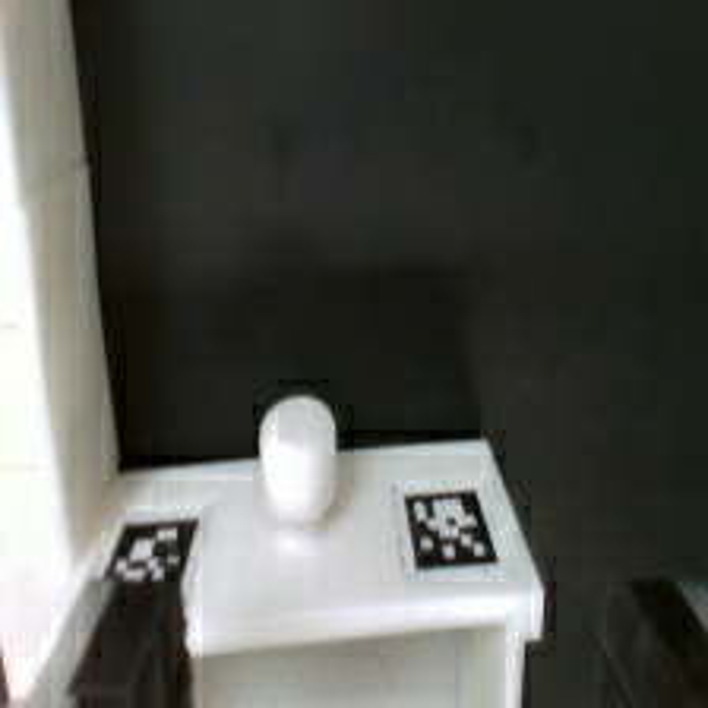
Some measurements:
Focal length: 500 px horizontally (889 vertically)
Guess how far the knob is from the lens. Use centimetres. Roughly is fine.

12 cm.

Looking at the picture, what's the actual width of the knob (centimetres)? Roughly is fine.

2 cm.

